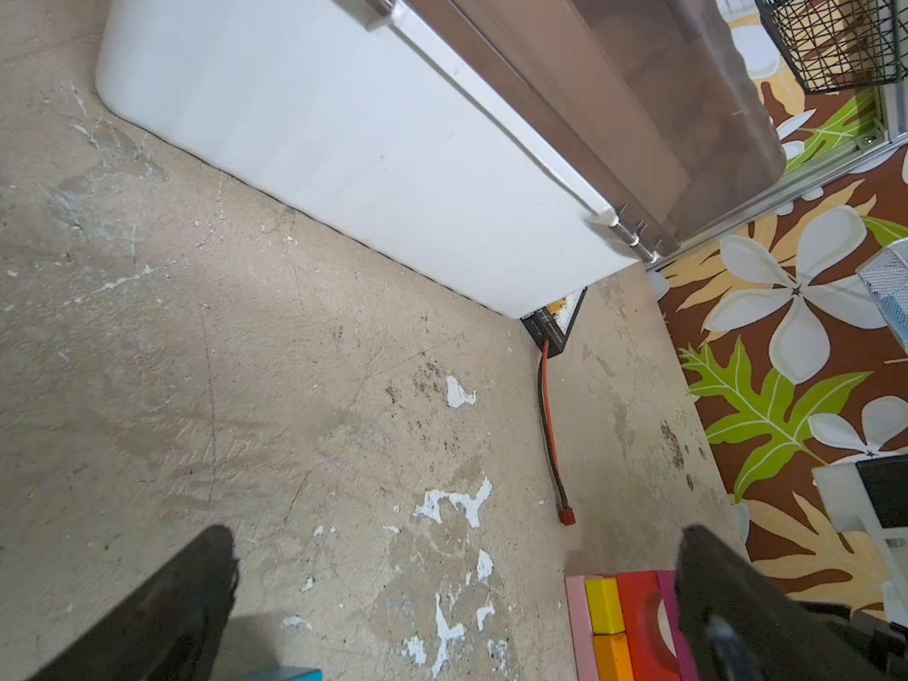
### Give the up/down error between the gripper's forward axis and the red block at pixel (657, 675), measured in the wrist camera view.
223mm down

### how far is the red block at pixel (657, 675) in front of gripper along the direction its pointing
around 84mm

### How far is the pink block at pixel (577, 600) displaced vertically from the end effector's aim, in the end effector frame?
217mm down

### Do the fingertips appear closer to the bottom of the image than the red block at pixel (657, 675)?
no

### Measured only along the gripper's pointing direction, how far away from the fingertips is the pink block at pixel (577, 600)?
around 123mm

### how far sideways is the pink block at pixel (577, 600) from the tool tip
83mm right

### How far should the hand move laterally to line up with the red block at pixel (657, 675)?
123mm right

